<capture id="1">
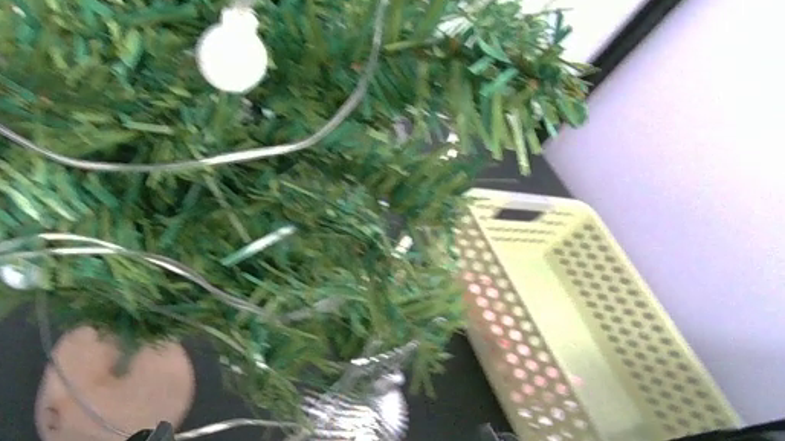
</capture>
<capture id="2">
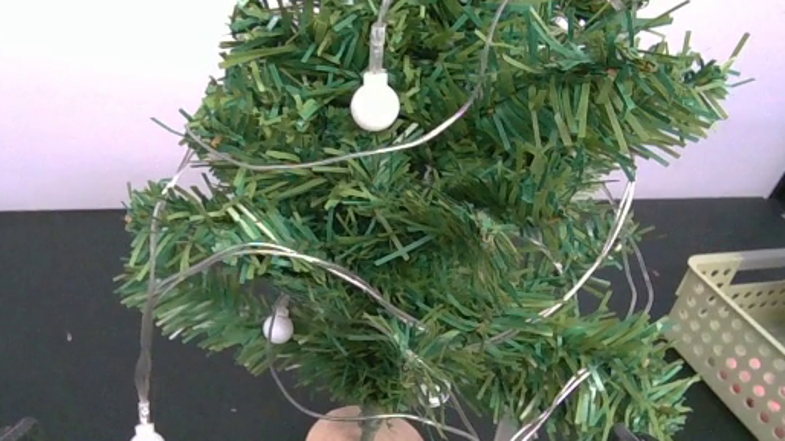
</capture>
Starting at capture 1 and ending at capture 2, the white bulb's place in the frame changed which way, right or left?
Right.
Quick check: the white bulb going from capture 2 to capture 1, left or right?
Left.
